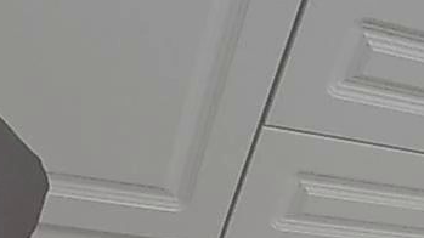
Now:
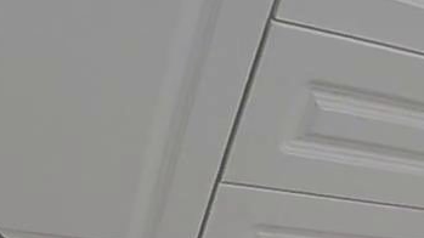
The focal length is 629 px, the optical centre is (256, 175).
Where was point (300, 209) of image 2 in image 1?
[346, 157]
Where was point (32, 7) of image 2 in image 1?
out of view
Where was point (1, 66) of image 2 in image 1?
out of view
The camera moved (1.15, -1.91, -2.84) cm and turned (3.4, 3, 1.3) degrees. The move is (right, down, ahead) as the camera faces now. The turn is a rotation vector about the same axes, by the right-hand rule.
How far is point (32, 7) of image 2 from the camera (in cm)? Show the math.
Same point in image 1: out of view, so can't triangulate
Estimated depth ~ 51.1 cm
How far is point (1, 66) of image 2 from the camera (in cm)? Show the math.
Same point in image 1: out of view, so can't triangulate
Estimated depth ~ 53.8 cm
